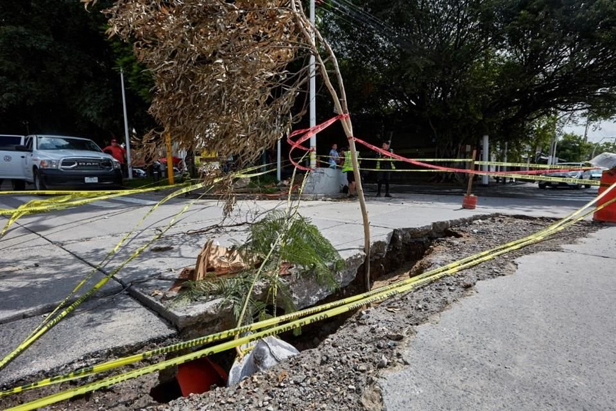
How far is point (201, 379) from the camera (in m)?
2.344
